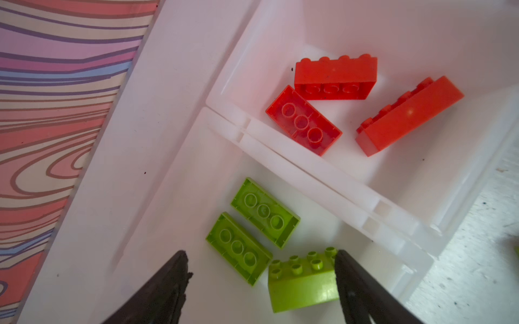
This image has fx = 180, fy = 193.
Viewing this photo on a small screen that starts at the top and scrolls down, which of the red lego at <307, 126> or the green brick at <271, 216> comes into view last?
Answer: the green brick
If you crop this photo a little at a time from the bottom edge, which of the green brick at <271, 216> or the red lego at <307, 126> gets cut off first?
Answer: the green brick
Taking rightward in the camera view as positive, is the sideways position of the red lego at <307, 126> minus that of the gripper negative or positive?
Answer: positive
